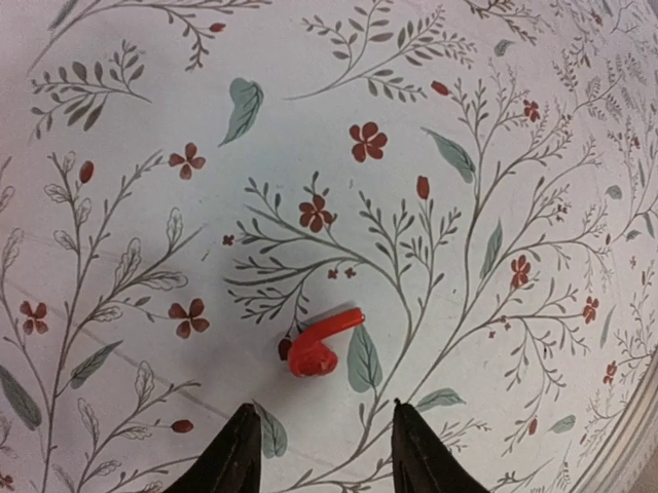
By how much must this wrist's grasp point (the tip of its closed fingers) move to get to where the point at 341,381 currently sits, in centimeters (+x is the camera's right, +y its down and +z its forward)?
(0.6, 0.1, 3.3)

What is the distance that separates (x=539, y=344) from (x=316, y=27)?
186mm

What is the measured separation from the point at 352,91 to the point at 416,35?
5.0cm

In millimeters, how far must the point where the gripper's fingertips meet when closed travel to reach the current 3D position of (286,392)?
31

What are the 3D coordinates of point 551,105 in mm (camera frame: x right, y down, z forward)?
(132, -80, 165)

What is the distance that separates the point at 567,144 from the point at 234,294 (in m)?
0.195

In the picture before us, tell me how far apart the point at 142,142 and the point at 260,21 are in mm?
68

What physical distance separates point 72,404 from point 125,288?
0.053 meters

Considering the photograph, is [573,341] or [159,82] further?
[573,341]

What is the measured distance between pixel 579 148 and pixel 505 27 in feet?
0.279

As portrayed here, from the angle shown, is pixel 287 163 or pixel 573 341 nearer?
pixel 287 163

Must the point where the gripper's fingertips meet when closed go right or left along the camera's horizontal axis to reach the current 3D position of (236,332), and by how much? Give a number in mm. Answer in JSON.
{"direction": "left", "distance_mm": 31}

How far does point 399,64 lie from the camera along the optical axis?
0.138 m

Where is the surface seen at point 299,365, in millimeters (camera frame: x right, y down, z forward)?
(-9, 44, 120)

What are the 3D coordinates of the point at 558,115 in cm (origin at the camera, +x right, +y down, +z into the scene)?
(13.7, -7.5, 16.7)

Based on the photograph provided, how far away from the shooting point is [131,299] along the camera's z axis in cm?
10.8

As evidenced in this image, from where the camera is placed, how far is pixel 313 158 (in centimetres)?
12.6

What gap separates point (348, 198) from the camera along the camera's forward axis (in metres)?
0.129

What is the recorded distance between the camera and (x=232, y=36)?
0.120 metres

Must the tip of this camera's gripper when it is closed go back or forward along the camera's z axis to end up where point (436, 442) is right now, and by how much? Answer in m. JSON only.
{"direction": "back", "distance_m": 0.023}

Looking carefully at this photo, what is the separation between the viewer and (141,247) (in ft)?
0.358

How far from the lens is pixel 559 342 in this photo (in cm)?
15.9

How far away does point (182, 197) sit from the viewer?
11.4cm

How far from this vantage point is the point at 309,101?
12.7 cm
